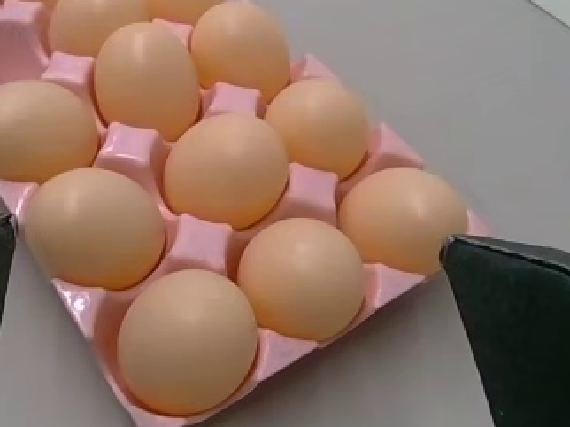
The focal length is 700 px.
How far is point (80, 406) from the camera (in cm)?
21.9
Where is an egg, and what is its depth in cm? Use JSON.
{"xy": [188, 332], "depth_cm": 19.1}
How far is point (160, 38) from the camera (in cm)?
26.4
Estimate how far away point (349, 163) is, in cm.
25.4
